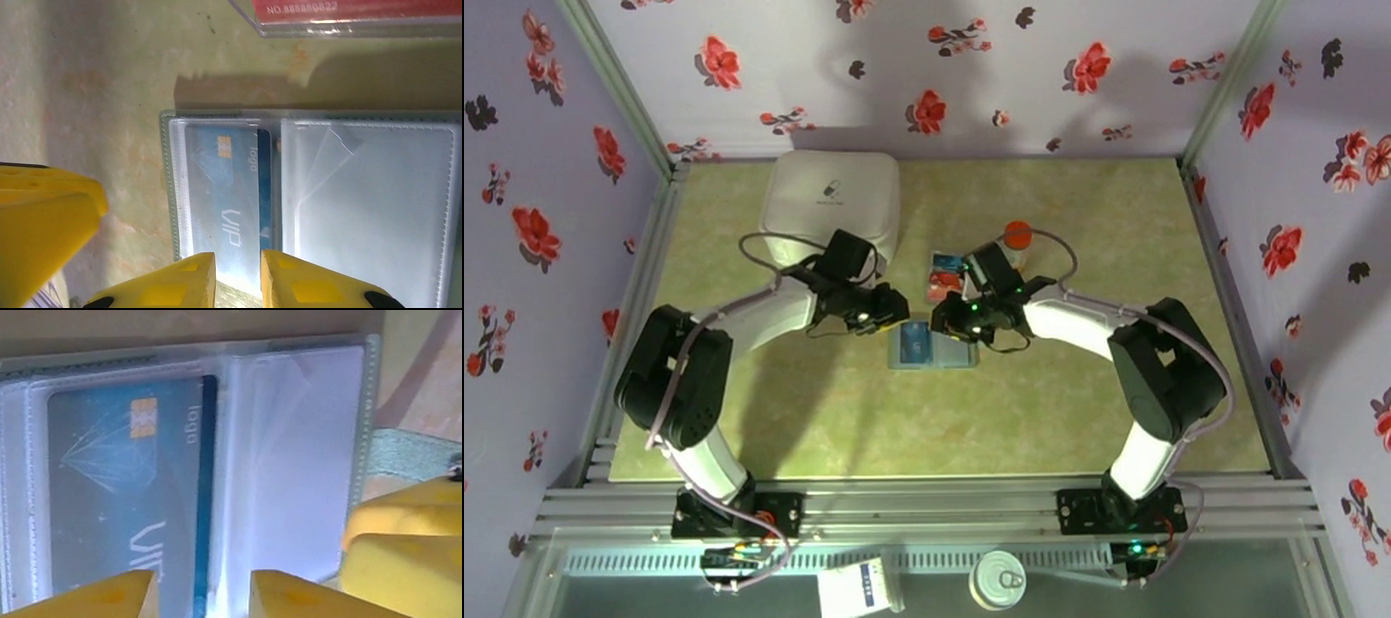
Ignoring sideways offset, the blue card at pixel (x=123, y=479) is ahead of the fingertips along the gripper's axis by five centimetres.
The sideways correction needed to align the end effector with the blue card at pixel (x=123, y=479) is two centimetres left.
